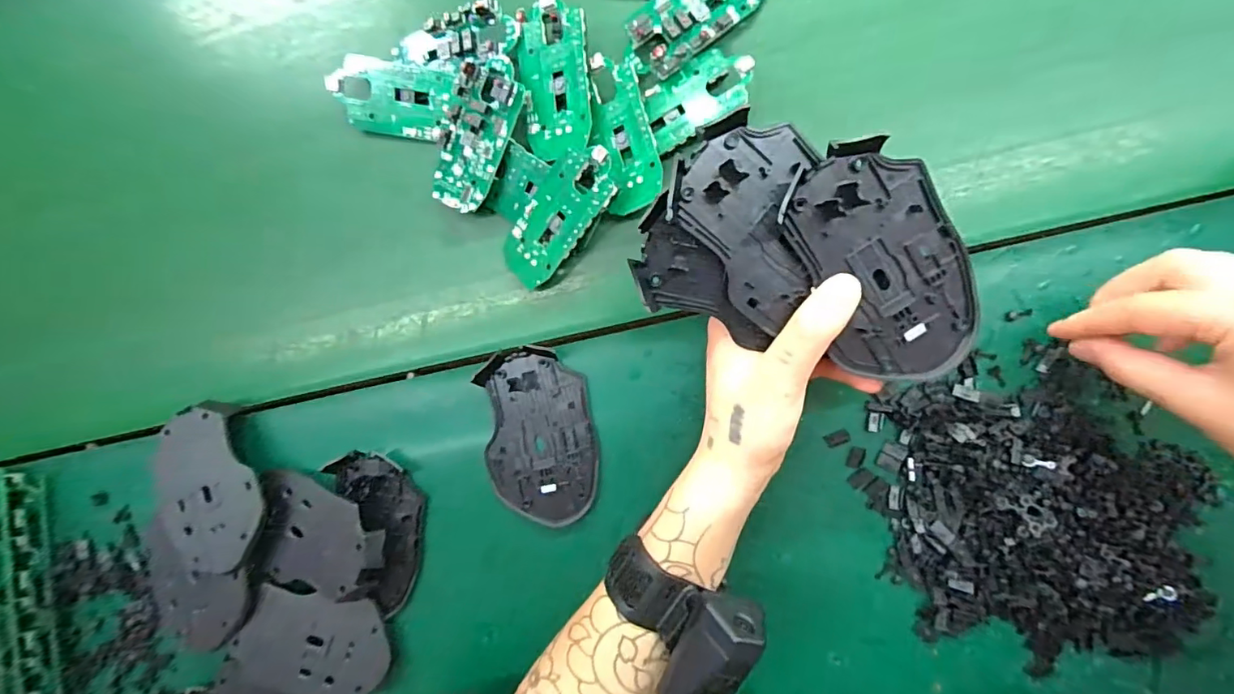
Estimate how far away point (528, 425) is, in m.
0.341
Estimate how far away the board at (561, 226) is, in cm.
33.8
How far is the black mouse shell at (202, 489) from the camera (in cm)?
36.7
